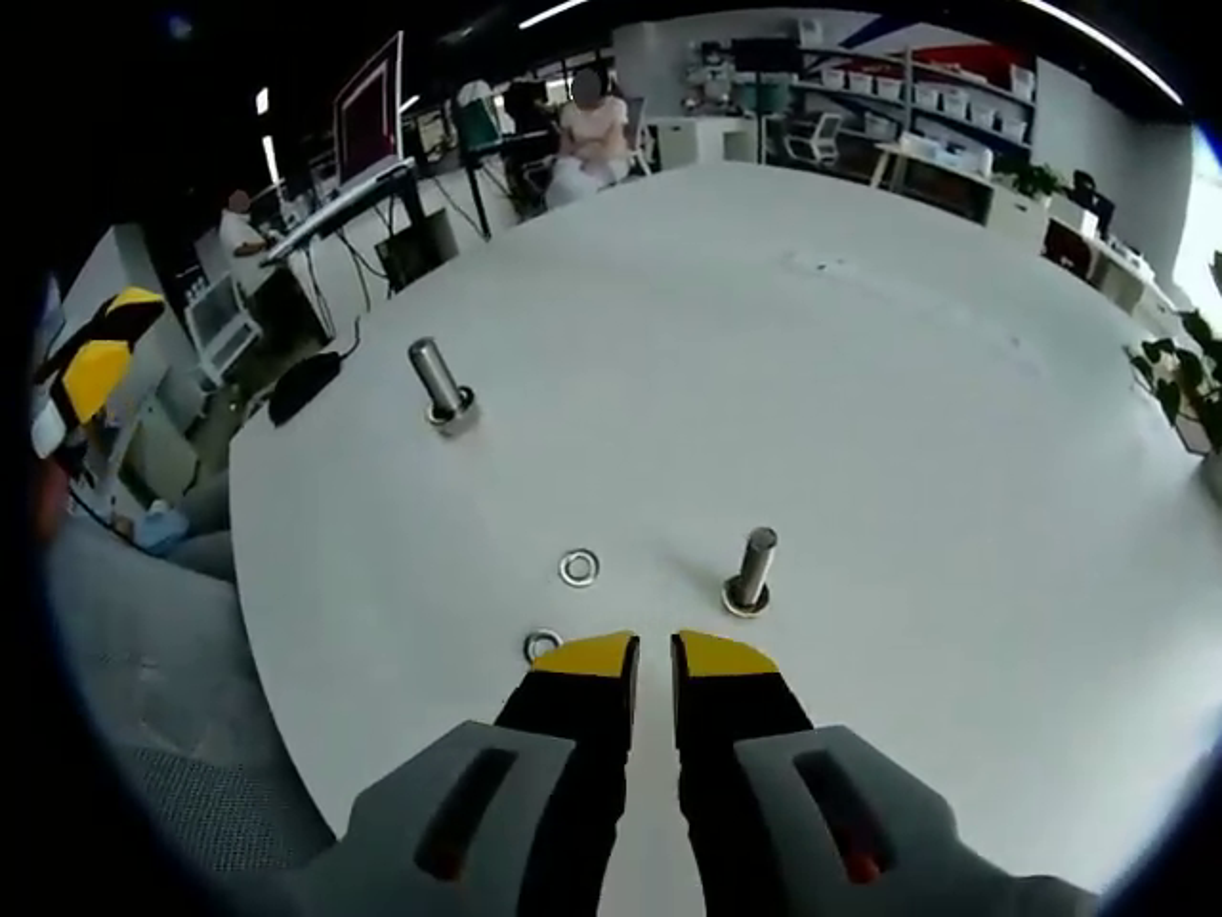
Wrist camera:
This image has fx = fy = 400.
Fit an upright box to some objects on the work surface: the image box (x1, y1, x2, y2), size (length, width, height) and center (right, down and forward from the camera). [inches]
silver metal bolt: [722, 527, 779, 617]; [0.7, 0.4, 2.4]; [2.0, 1.7, 5.3] in

